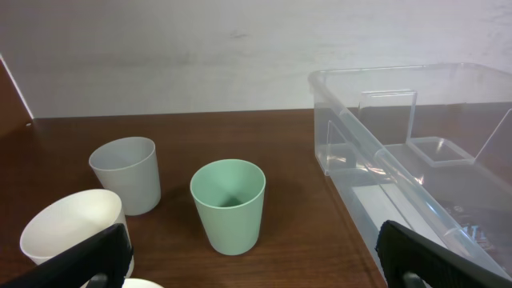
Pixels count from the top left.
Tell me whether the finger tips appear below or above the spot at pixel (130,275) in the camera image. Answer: In the camera image, the finger tips are above the spot at pixel (130,275).
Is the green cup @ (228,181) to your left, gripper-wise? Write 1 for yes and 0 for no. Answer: 1
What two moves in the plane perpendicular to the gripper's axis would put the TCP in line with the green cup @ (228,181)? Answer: It's 3.3cm left and 10.0cm down.
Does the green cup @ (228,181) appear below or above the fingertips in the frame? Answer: The green cup @ (228,181) appears above the fingertips in the frame.
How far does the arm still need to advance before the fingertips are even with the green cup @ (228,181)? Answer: About 18.4cm, forward only.
